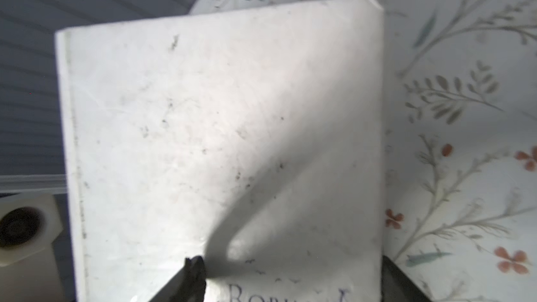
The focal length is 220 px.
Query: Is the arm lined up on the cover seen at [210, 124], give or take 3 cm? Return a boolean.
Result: False
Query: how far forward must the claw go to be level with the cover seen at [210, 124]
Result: ~0.022 m.
